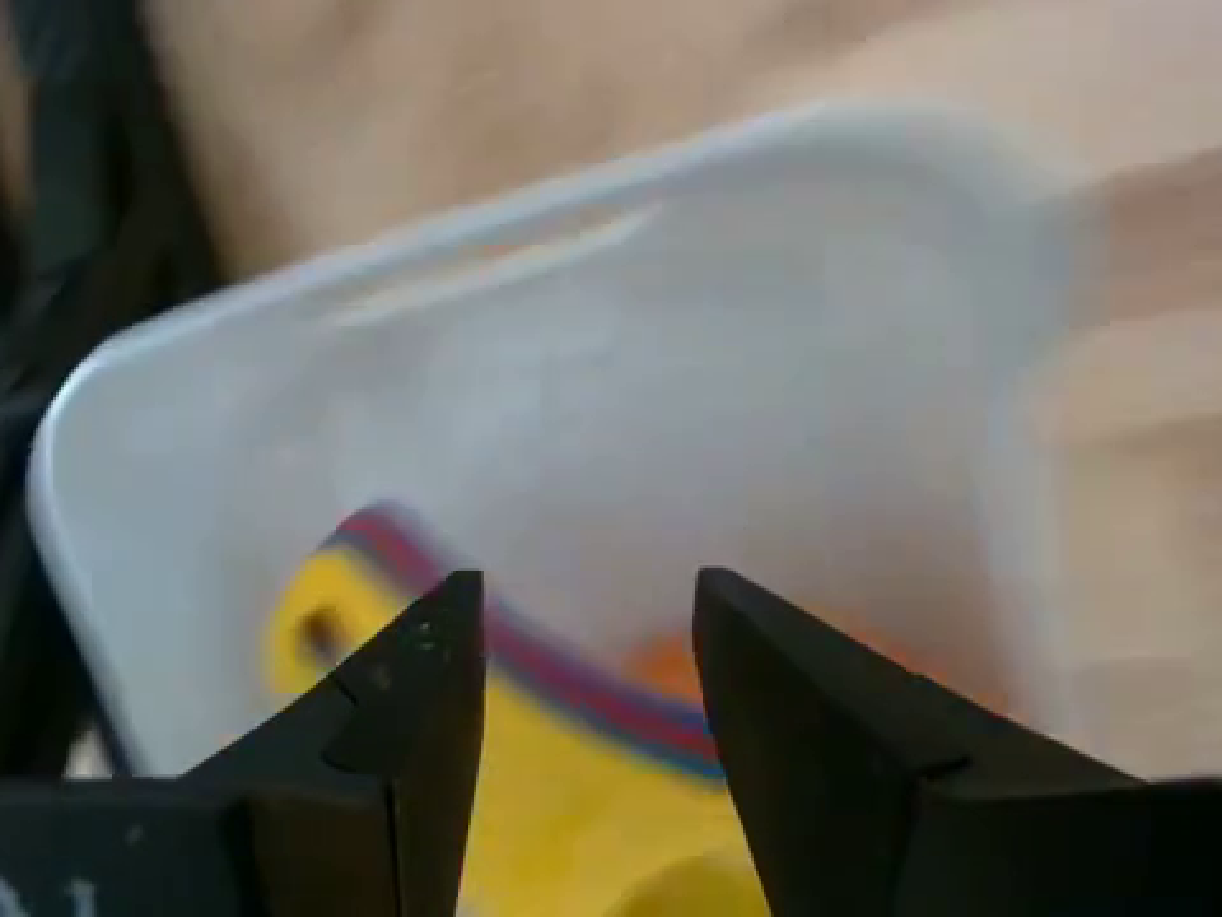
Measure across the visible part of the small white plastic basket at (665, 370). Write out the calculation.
Real span ≈ 18.8 cm
Edge pixels: (34, 465), (1020, 412)
Apparent span = √((1020 - 34)² + (465 - 412)²) = 987 px
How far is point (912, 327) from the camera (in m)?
0.165
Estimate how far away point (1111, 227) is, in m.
0.151
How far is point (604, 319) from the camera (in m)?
0.174
